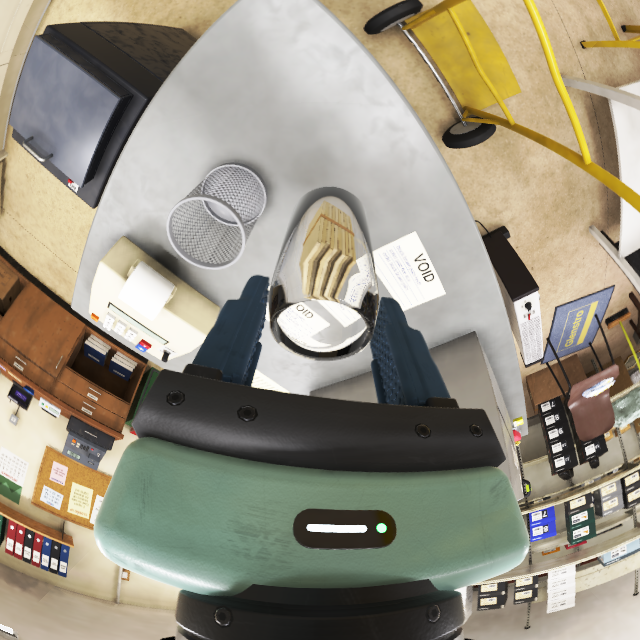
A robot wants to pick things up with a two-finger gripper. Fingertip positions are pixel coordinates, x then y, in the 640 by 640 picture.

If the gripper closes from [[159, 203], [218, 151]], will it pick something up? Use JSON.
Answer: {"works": false, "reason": "slips"}

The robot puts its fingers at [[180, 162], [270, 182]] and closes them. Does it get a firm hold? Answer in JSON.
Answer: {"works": false, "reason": "slips"}

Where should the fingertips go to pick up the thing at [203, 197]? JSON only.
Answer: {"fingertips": [[180, 196], [250, 244]]}

